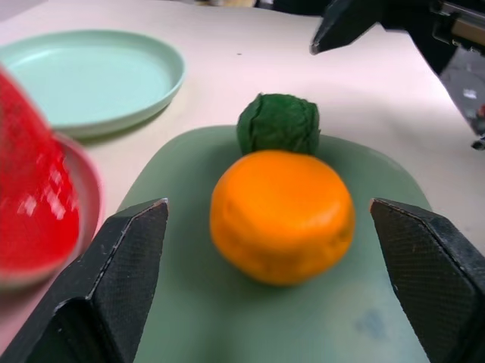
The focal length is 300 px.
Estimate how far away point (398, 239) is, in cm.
8.5
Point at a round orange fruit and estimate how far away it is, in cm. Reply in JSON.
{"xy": [283, 213], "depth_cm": 13.4}
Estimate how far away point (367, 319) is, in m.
0.152
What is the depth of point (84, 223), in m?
0.177
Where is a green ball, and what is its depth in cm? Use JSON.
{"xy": [276, 121], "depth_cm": 19.1}
